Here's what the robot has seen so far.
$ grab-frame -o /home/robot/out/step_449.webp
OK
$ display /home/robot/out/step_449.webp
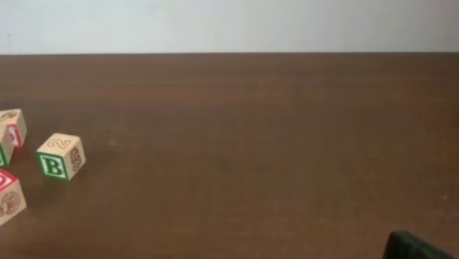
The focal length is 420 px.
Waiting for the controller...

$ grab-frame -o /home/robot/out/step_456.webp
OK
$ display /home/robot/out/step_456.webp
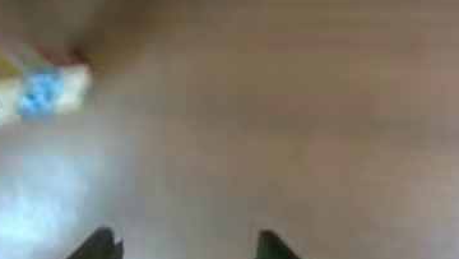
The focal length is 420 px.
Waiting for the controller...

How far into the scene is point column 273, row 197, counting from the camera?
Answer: The depth is 24.0 cm.
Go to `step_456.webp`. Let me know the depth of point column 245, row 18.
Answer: Roughly 22.2 cm.
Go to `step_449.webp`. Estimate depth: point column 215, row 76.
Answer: That's 55.1 cm.
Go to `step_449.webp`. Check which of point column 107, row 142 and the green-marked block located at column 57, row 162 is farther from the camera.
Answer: Point column 107, row 142 is the farther one.
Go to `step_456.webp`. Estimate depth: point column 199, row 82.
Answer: 24.1 cm or so.
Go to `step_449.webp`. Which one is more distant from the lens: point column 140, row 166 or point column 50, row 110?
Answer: Farther: point column 50, row 110
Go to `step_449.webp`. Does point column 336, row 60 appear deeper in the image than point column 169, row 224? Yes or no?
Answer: yes
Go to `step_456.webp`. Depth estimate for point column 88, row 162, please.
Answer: The camera is 28.7 cm from point column 88, row 162.
